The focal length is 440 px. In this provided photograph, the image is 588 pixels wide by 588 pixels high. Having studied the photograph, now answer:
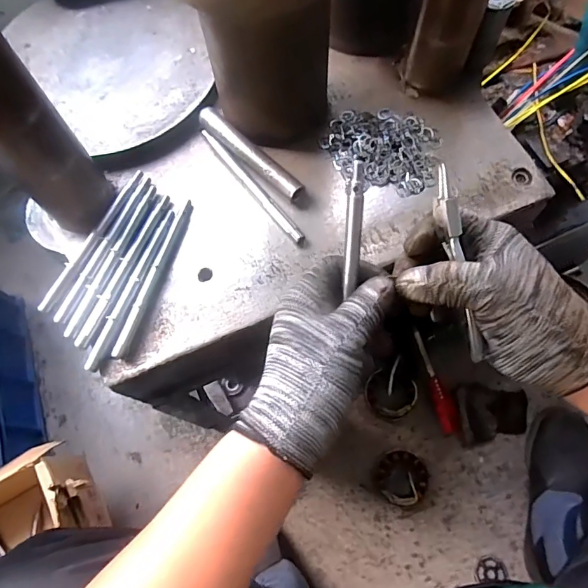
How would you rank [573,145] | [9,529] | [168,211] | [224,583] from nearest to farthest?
[224,583], [168,211], [573,145], [9,529]

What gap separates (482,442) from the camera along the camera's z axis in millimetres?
738

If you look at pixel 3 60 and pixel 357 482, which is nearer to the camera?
pixel 3 60

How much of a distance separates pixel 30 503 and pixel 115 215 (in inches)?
18.80

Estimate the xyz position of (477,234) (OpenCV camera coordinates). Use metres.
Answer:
(0.126, -0.041, 0.303)

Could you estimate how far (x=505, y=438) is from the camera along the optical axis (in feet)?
2.477

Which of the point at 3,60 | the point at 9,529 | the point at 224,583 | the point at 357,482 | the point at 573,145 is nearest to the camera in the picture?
the point at 224,583

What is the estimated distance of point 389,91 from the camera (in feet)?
1.586

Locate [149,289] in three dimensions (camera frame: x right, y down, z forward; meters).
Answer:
(-0.131, -0.004, 0.400)

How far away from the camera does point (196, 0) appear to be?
318 mm

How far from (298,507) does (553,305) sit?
1.973 feet

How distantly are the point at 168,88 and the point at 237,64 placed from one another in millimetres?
127

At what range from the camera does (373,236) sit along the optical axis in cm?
42.1

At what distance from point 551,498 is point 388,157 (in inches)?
22.23

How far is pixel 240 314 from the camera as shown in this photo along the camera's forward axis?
39.8 centimetres

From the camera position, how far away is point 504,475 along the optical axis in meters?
0.740

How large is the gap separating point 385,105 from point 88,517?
0.630 metres

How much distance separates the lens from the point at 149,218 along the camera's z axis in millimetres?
427

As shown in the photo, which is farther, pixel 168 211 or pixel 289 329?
pixel 168 211

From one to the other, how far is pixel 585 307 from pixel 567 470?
508 mm

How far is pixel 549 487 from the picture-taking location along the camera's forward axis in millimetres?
668

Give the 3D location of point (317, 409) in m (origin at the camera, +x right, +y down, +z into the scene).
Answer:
(0.014, 0.069, 0.268)

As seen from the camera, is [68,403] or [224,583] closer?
[224,583]
